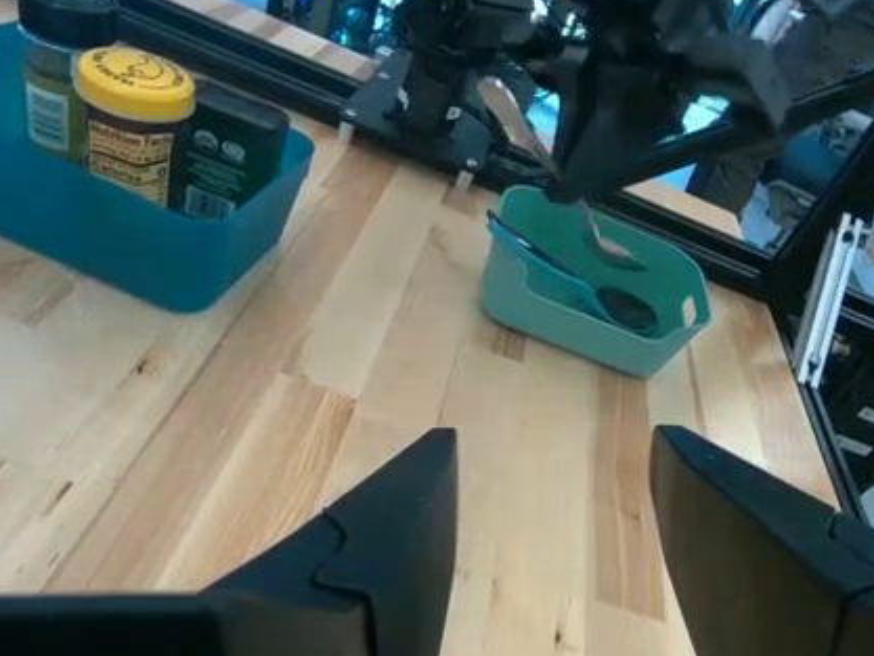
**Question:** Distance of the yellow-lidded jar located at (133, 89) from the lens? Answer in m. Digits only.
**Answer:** 0.300

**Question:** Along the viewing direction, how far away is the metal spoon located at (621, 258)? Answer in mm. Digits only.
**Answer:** 515

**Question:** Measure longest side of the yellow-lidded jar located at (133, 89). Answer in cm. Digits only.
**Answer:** 6.2

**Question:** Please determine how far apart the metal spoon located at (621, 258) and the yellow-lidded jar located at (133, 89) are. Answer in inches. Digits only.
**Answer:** 13.3

